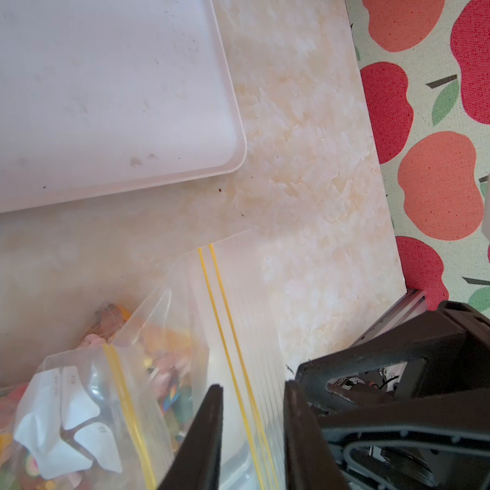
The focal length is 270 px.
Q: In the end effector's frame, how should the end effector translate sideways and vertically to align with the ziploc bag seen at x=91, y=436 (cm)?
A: 7.5 centimeters left and 5.0 centimeters down
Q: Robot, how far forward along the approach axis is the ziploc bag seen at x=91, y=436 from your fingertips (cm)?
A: 1.6 centimeters
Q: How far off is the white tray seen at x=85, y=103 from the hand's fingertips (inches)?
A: 9.8 inches
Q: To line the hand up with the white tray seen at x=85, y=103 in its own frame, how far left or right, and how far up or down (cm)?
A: 13.6 centimeters left and 8.0 centimeters up
